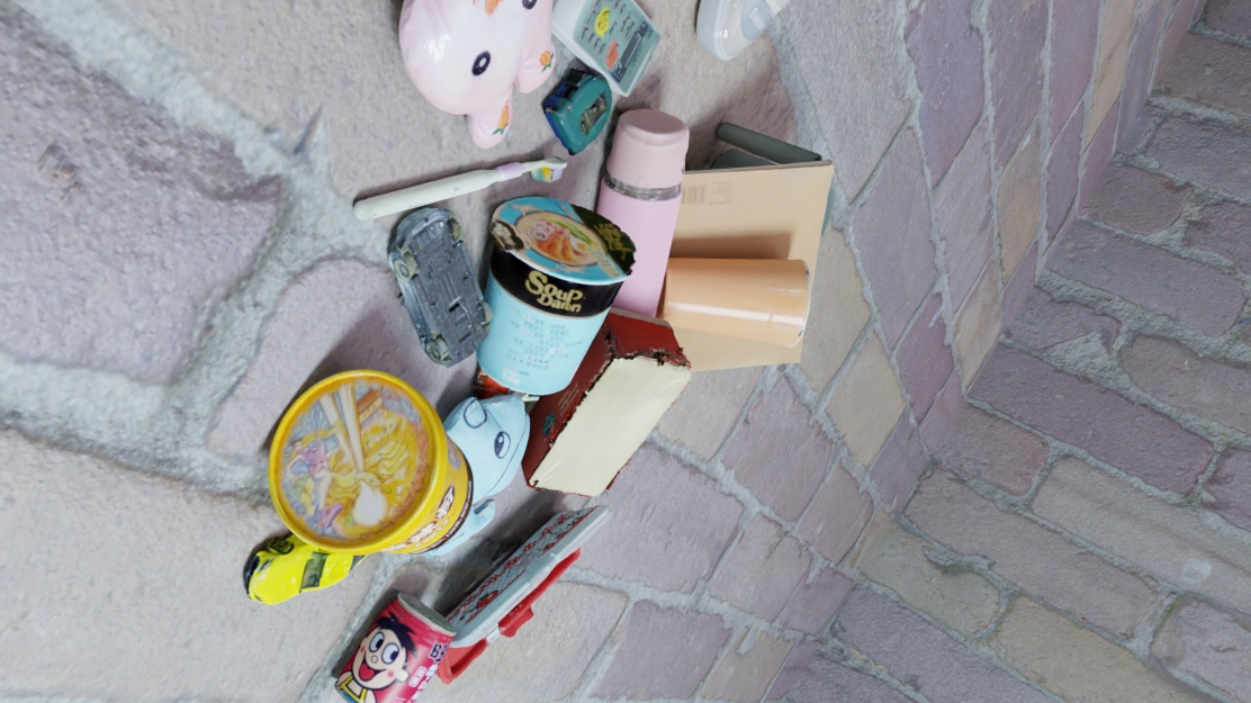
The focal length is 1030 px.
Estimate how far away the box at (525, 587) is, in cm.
99.5
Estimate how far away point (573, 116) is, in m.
0.743
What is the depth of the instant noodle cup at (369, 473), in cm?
70.2
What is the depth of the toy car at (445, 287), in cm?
71.4
